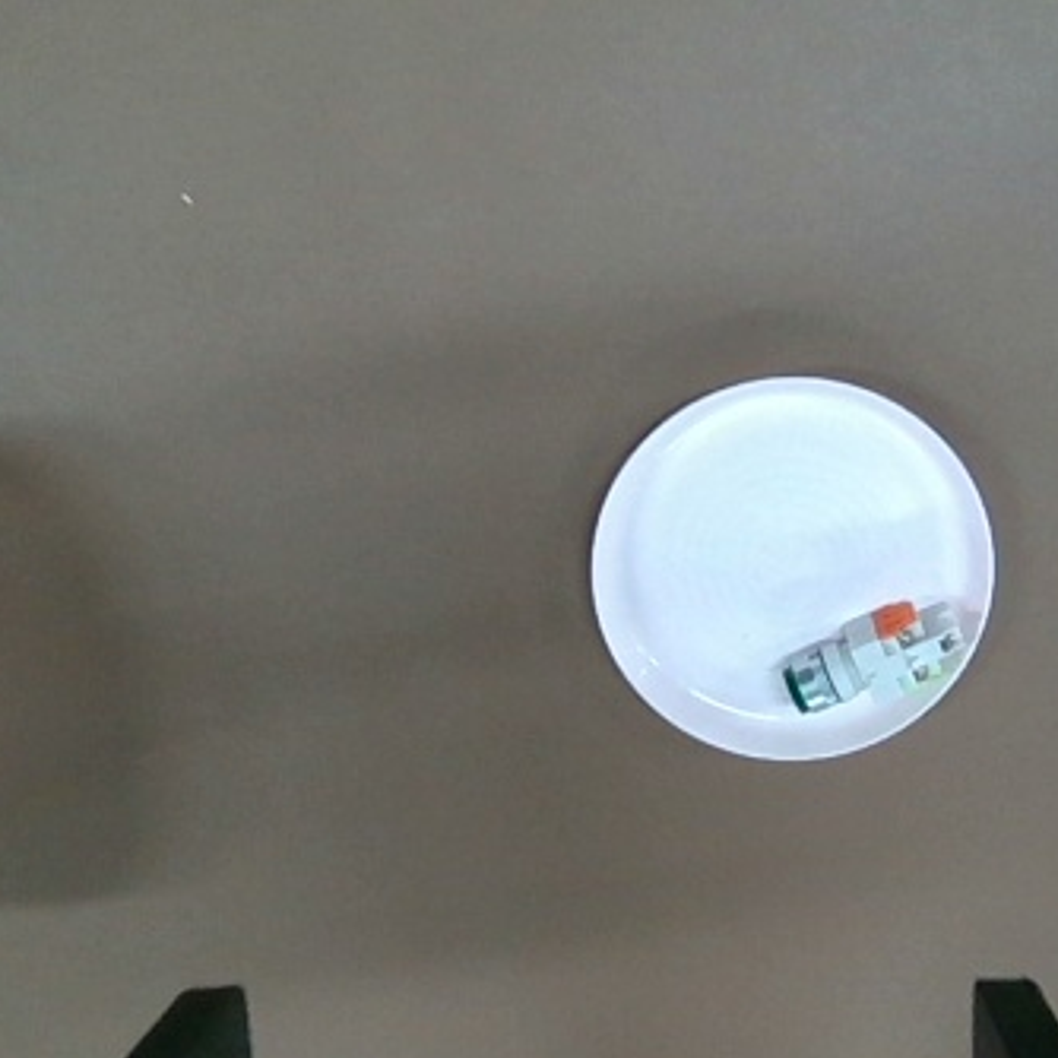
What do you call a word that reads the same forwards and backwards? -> A palindrome
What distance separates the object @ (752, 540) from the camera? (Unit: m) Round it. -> 0.57 metres
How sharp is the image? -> It is somewhat soft and grainy, with little fine detail.
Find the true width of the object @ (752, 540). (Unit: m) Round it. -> 0.19 metres
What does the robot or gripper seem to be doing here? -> It may be picking up or placing a small item, though nothing is held in the gripper yet.
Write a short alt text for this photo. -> A small grey part with orange and green pieces sits on a round white plate on a plain grey-brown surface.
